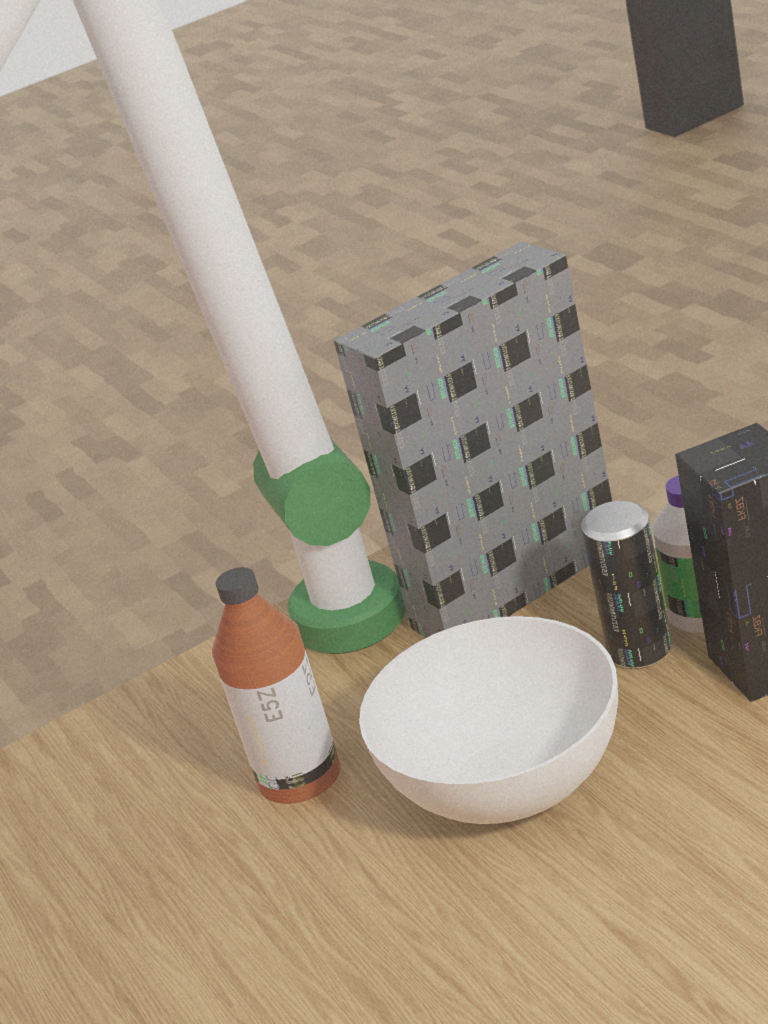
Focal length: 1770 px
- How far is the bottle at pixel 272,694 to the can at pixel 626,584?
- 1 foot
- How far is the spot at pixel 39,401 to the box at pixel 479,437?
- 8 feet
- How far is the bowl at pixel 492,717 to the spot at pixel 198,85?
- 14 feet
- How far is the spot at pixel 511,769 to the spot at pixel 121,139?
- 13 feet
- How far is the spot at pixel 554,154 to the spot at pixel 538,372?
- 9 feet
